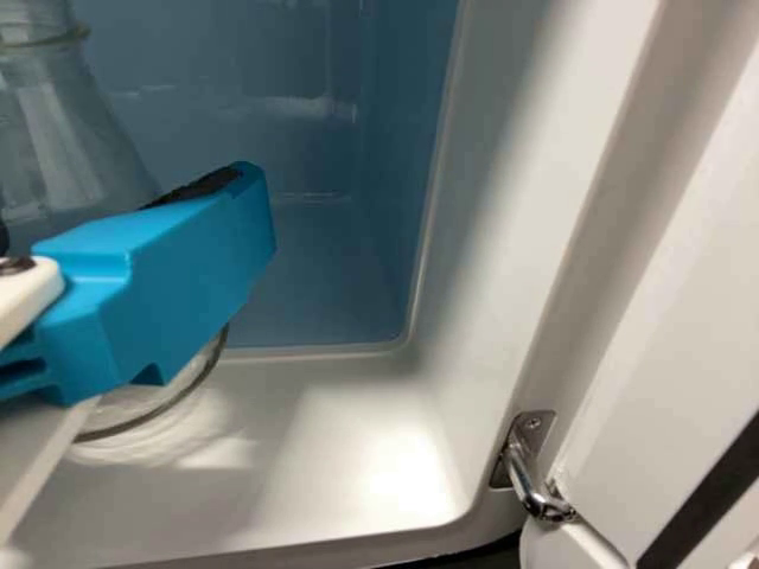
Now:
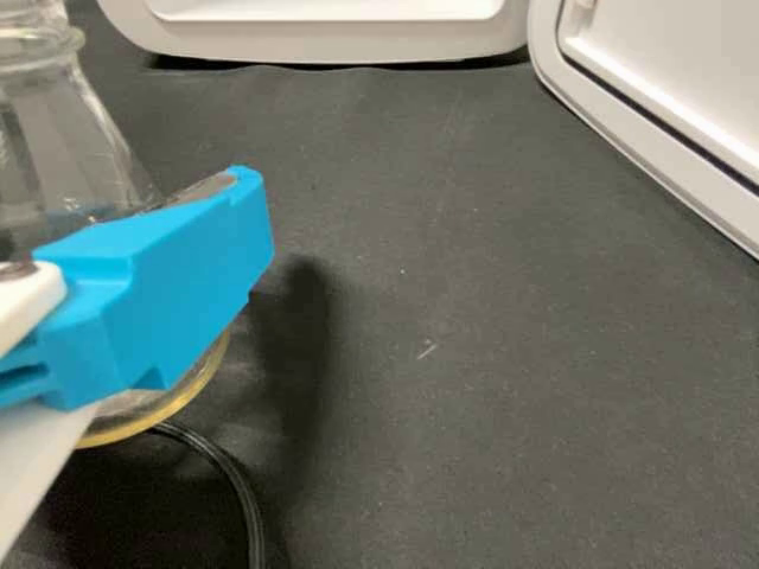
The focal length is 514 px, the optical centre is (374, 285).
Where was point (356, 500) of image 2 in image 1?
out of view
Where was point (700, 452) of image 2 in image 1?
out of view
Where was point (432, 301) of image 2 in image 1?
out of view
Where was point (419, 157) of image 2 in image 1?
out of view
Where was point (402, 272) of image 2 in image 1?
out of view
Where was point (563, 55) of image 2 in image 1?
out of view
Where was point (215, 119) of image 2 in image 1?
out of view
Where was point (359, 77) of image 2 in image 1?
out of view
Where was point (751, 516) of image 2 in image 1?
out of view
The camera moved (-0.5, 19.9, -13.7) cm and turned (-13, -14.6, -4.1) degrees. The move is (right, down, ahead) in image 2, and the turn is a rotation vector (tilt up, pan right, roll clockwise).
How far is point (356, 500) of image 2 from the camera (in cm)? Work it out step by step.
Match in image 1: out of view, so can't triangulate
Depth ~ 16.0 cm
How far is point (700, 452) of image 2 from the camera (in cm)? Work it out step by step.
Match in image 1: out of view, so can't triangulate
Depth ~ 16.6 cm
